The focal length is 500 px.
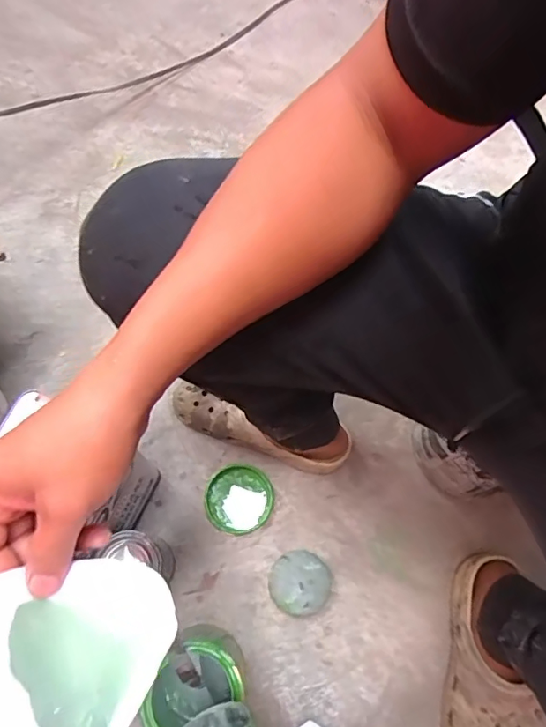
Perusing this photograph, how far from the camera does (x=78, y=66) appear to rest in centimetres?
94.4

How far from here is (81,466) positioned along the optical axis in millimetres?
255

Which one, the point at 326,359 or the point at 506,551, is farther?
the point at 506,551

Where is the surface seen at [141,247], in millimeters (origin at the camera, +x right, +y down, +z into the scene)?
(-85, -74, 323)

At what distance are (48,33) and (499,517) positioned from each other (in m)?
1.132

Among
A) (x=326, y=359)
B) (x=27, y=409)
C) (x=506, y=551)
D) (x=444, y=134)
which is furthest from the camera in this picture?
(x=506, y=551)

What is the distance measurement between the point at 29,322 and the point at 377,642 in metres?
0.662

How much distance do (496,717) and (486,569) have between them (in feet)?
0.518

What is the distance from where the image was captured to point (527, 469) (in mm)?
356

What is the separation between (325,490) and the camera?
69.7 cm

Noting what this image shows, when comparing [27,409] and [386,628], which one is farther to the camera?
[386,628]

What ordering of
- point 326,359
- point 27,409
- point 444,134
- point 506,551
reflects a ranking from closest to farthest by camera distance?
point 444,134 → point 326,359 → point 27,409 → point 506,551

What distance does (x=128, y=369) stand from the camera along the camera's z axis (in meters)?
0.266

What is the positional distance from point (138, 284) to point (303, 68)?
2.910 ft

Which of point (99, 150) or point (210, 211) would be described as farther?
point (99, 150)

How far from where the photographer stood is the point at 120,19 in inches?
40.70

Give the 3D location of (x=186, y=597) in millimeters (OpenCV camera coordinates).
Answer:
(-113, 306, 634)

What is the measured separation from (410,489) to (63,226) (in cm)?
68.3

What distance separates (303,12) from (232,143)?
382 mm

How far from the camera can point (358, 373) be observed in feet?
1.232

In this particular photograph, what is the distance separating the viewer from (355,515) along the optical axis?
26.45 inches

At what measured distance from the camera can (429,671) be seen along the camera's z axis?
0.607 m

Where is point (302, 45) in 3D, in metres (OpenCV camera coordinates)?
(0.059, -0.640, 1.043)
